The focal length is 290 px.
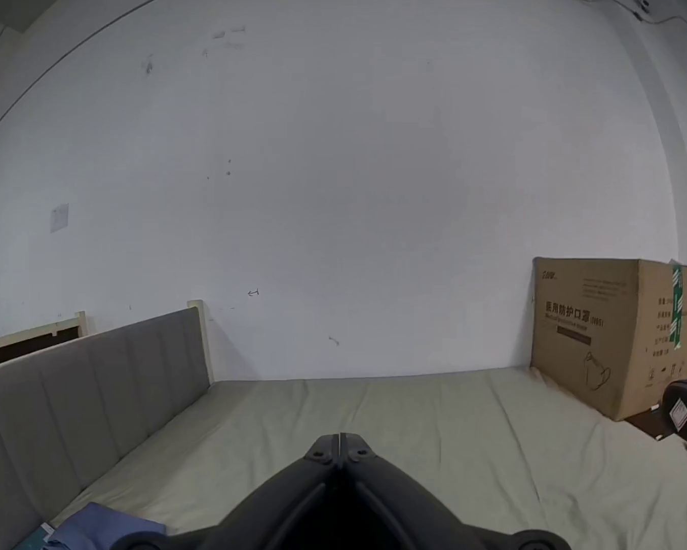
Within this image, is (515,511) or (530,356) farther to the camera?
(530,356)

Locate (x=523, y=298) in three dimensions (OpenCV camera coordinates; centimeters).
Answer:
(81.1, 7.9, 113.9)

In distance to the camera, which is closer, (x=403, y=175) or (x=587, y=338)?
(x=587, y=338)

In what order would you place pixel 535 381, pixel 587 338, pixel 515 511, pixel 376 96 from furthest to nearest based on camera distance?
1. pixel 376 96
2. pixel 535 381
3. pixel 587 338
4. pixel 515 511

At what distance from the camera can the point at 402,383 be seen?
1.059m

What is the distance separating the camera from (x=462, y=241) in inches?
45.10

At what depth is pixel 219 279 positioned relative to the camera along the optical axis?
3.925ft

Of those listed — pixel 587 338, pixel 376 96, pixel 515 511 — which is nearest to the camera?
pixel 515 511

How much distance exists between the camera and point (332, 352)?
1.179 metres

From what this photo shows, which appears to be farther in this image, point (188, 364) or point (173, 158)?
point (173, 158)

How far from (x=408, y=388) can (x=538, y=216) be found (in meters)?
0.969

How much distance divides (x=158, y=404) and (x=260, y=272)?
0.659 metres

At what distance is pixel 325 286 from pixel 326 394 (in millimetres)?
431

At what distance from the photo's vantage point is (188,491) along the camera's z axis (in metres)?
0.450

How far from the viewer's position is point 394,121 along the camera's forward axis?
113.9cm

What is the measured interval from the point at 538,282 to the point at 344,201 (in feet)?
3.043

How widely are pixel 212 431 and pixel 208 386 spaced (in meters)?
0.433

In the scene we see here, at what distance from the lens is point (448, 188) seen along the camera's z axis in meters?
1.141

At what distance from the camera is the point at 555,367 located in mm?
935

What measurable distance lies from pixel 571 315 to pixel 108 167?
7.642ft

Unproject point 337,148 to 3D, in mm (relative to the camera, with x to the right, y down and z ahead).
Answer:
(-24, -537, 1157)

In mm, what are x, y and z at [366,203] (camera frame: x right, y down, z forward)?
(94, -294, 1159)

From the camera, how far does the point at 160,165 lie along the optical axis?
3.930 feet
